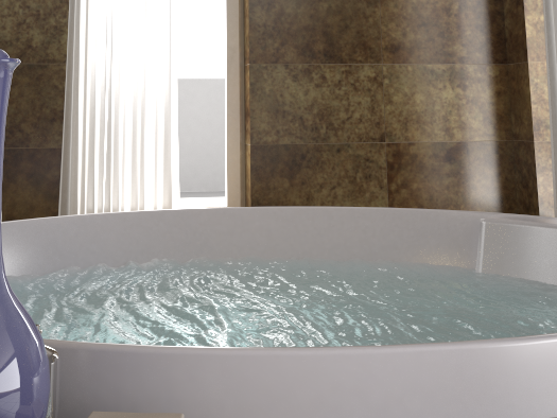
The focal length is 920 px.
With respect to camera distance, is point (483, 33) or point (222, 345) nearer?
point (222, 345)

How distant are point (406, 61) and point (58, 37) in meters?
1.61

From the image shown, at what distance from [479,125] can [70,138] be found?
6.21ft

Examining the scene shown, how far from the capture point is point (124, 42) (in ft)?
13.1

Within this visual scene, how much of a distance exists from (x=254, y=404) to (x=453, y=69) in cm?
349

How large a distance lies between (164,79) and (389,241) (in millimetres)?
1663

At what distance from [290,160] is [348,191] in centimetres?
30

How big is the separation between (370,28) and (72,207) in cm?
156

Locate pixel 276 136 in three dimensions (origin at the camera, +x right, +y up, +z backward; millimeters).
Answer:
(-9, 317, -4226)

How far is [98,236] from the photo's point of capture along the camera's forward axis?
104 inches

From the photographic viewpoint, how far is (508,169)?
450cm

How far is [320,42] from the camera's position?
4.24 m

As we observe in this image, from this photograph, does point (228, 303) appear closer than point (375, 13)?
Yes

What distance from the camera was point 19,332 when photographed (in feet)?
3.11

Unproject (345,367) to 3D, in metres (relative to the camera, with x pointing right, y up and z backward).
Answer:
(0.07, -0.17, -1.12)

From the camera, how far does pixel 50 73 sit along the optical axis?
3969 millimetres

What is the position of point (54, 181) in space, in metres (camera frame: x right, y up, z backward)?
(-0.95, 0.11, -4.02)

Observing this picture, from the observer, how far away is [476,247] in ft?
8.50

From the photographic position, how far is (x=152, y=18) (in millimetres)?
4036

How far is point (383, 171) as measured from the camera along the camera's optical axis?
4.35 metres

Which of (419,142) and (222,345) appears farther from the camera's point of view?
(419,142)

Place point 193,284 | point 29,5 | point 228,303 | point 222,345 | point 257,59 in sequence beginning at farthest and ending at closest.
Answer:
1. point 257,59
2. point 29,5
3. point 193,284
4. point 228,303
5. point 222,345

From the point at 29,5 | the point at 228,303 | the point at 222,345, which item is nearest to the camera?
the point at 222,345
